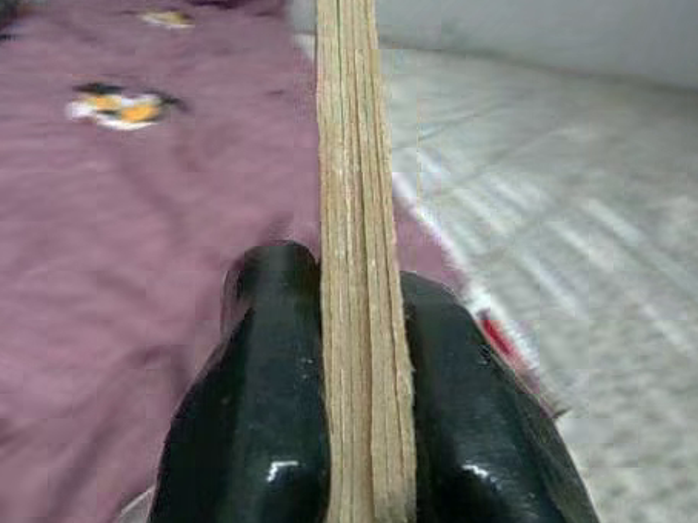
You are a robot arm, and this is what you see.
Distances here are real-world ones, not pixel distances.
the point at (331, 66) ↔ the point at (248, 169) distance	43.9 cm
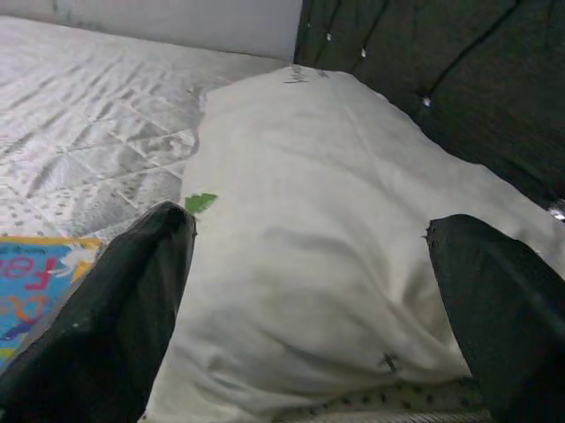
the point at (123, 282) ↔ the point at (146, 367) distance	2.0 cm
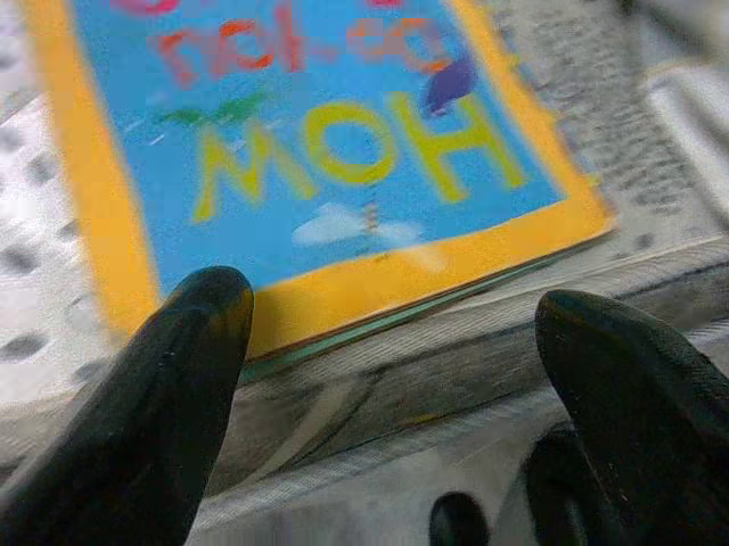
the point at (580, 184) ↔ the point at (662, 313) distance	5.6 cm
